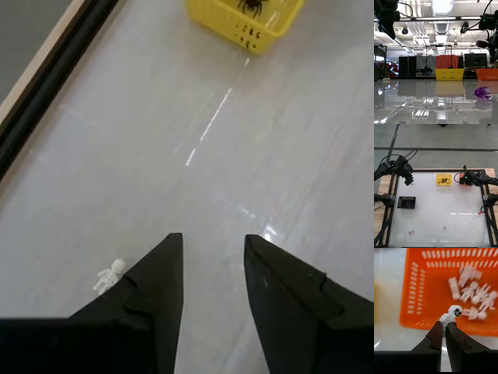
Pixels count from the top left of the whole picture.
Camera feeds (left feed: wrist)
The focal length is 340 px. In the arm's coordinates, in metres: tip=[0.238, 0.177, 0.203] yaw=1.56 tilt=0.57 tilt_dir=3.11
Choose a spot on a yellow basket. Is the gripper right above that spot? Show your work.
Yellow basket: at (249, 21)
Spot straight below the gripper: (193, 259)
Offset right in the image ≈ 0.050 m
Offset up in the image ≈ 0.209 m
Image right, in the arm's axes = (cos(yaw), sin(yaw)) = (cos(1.56), sin(1.56)) = (0.011, 1.000)
Image up, in the arm's axes = (-sin(yaw), cos(yaw)) = (-1.000, 0.011)
Move = offset right × image right + offset up × image up = 0.050 × (0.011, 1.000) + 0.209 × (-1.000, 0.011) = (-0.208, 0.052) m
Target = tip + move = (0.238, 0.177) + (-0.208, 0.052) = (0.030, 0.229) m
Distance to move = √((-0.208)² + 0.052²) = 0.214 m
Lined up (within 0.02 m)? 0.214 ≥ 0.02, so no
